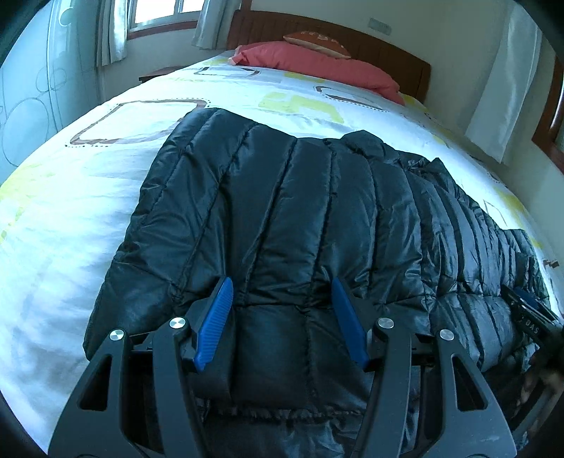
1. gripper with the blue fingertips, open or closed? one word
Open
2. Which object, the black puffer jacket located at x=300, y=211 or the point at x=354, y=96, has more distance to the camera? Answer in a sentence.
The point at x=354, y=96 is further away.
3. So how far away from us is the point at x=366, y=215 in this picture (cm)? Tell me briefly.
Depth: 14.0 cm.
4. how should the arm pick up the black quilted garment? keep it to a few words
Pinch a fold, lift gently
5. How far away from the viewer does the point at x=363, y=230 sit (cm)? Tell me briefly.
13.4 cm from the camera.
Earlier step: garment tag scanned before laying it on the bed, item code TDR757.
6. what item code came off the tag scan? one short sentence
The tag scan gave item code TDR757.
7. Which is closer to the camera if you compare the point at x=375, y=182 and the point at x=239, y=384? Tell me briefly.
The point at x=239, y=384, it seems.
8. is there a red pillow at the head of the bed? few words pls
Yes, near the headboard
